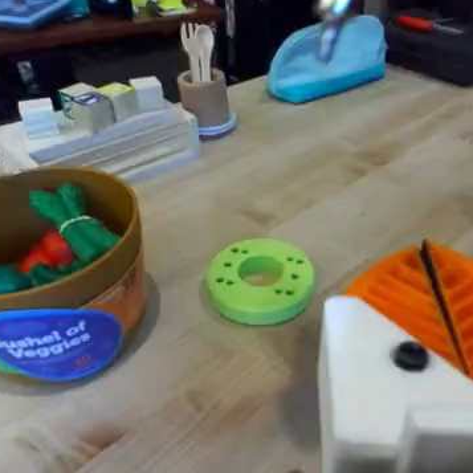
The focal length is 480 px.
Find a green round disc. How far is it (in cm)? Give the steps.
Location: (259, 280)
Edge pixels: (206, 281), (313, 281)
Apparent size = 313 - 206 = 107 px
Real size ≈ 8.6 cm
Depth = focal length × real size / apparent size = 480 × 8.6 / 107 = 38.6 cm
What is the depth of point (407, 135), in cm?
64.4
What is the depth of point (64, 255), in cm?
33.7
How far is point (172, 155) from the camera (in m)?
0.556
